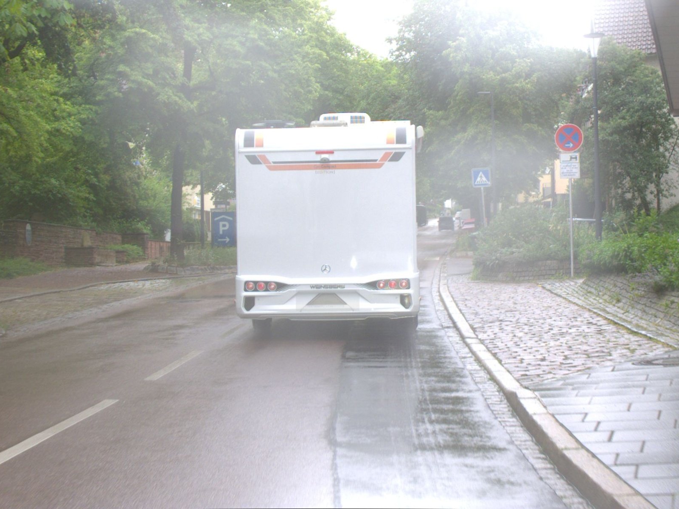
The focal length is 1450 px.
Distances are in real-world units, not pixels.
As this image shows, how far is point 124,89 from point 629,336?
24239 mm

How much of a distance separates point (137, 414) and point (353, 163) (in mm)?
6807

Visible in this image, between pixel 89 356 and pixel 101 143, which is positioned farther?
pixel 101 143

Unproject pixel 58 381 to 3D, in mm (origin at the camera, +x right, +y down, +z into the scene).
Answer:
(-2563, 1148, 13253)

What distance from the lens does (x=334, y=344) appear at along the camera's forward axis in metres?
16.7

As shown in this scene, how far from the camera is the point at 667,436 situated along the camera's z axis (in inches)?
362

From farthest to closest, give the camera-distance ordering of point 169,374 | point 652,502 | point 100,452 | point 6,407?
point 169,374 > point 6,407 > point 100,452 > point 652,502

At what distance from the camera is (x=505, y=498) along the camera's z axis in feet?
25.9

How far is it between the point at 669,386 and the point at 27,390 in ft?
17.7

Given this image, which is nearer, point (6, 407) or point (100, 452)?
point (100, 452)

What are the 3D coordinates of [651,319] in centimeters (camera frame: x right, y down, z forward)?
(392, 81, 1832)

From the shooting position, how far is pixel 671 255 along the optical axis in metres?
19.5

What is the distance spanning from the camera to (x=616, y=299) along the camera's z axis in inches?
870

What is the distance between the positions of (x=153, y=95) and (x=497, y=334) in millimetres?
23990

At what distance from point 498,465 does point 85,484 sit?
98.9 inches

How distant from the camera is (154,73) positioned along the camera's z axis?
37.7m

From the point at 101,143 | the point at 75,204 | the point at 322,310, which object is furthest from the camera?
the point at 75,204

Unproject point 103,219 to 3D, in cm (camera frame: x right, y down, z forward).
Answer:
(-822, -123, 5065)

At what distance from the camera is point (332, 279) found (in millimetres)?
17225

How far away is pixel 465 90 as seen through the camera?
60427mm

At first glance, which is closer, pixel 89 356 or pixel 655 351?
pixel 655 351

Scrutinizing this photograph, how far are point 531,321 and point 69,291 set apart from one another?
13.7m

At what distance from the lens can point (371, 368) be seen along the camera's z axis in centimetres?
1718
